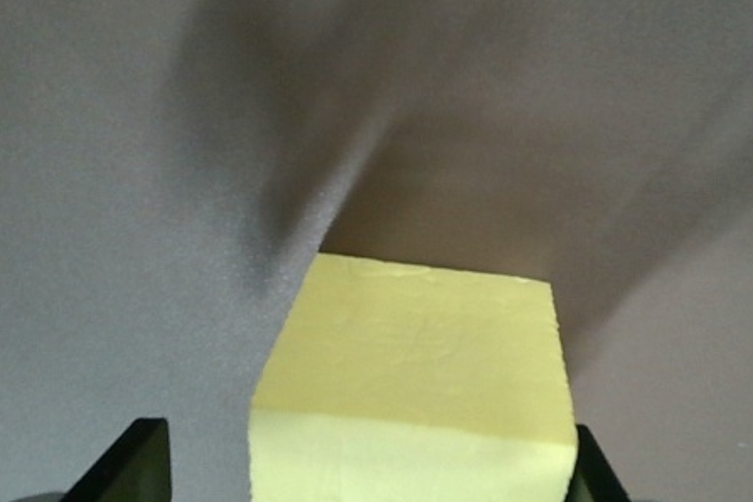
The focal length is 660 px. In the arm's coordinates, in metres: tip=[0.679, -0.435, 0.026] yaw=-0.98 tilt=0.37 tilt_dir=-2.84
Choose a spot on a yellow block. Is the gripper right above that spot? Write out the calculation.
Yellow block: at (411, 423)
Going straight down, the gripper lands at: (363, 457)
Gap right in the image ≈ 0.015 m
Gap up in the image ≈ 0.040 m
Image right, in the arm's axes = (cos(yaw), sin(yaw)) = (cos(-0.98), sin(-0.98)) = (0.557, -0.830)
Image up, in the arm's axes = (-sin(yaw), cos(yaw)) = (0.830, 0.557)
Move = gap right × image right + gap up × image up = 0.015 × (0.557, -0.830) + 0.040 × (0.830, 0.557) = (0.042, 0.010) m
Target = tip + move = (0.679, -0.435) + (0.042, 0.010) = (0.721, -0.425) m
Length of the move = √(0.042² + 0.010²) = 0.043 m
Lined up (within 0.02 m)? 0.043 ≥ 0.02, so no
